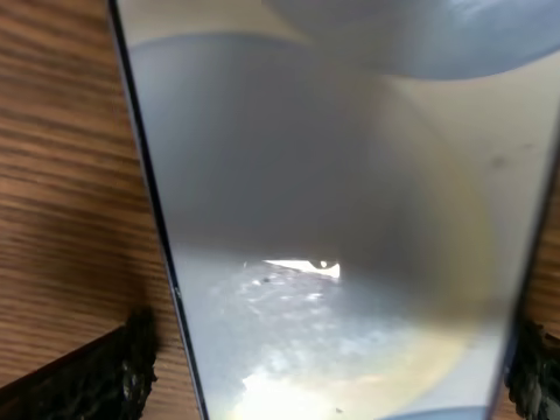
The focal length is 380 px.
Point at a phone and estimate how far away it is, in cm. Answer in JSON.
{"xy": [352, 121], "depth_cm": 7.1}
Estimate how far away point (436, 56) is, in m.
0.07
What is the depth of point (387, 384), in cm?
9.6
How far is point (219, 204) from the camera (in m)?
0.08
